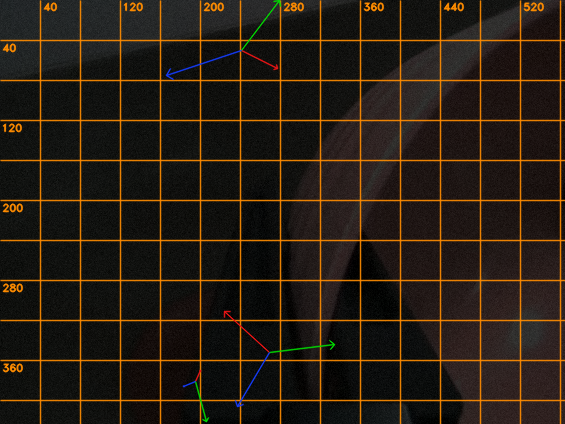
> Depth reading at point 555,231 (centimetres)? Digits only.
17.5
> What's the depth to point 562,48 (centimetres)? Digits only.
13.0
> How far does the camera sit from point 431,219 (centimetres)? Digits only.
16.6
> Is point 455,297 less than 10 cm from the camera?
no
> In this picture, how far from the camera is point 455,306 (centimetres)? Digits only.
17.8
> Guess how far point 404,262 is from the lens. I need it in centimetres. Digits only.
16.4
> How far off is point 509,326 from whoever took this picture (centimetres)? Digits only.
17.4
